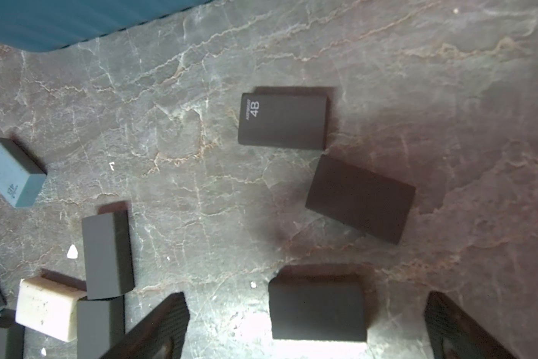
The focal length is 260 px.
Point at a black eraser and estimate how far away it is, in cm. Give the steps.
Position in the image: (316, 308)
Opposite edges: (268, 305), (366, 308)
Size in the image = sqrt((366 - 268)^2 + (308 - 305)^2) = 98 px
True size ≈ 4.5 cm
Depth = focal length * true size / size in the image = 260 * 4.5 / 98 = 11.9 cm
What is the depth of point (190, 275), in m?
0.144
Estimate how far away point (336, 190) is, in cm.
11.8
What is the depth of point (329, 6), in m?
0.133
